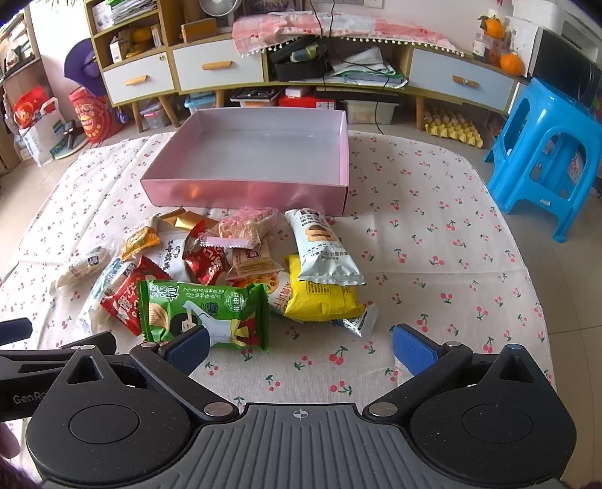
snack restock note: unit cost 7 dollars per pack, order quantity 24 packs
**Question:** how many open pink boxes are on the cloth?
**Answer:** just one

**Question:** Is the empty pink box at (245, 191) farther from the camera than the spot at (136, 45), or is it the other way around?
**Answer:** spot at (136, 45)

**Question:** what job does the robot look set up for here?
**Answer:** Probably packing the loose snack packs into the open box.

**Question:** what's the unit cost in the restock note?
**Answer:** The note lists it at 7 dollars per pack.

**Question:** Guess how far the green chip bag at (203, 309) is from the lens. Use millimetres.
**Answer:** 196

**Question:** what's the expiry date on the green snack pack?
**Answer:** can't tell from the photo

